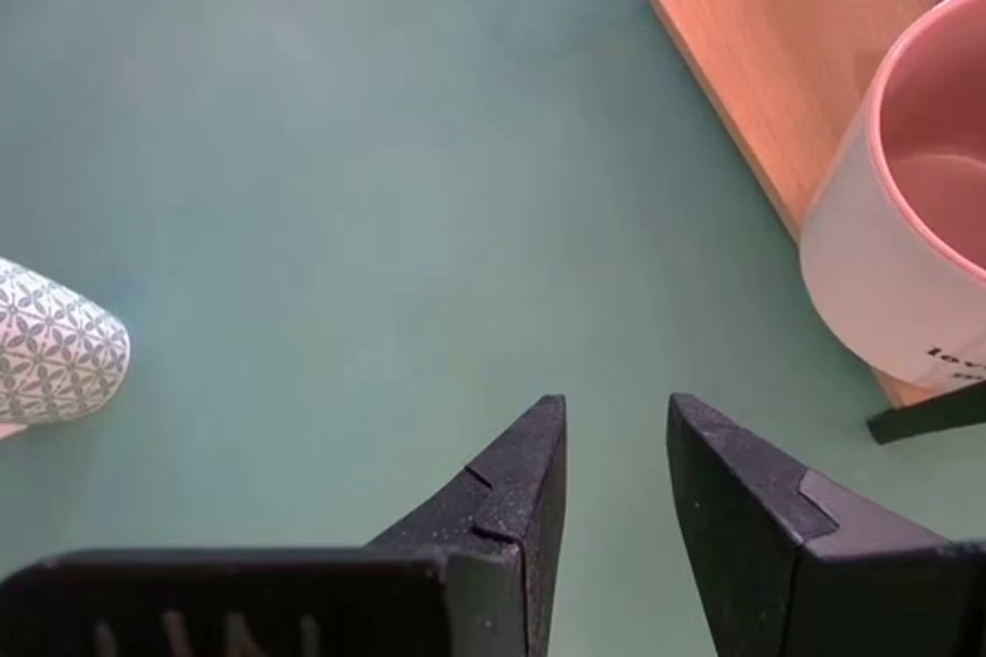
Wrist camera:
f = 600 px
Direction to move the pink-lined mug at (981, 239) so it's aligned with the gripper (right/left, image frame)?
Left
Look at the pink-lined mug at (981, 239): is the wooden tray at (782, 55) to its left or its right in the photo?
Left
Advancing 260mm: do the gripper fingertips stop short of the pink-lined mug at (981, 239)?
No
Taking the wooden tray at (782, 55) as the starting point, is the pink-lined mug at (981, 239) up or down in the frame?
Down
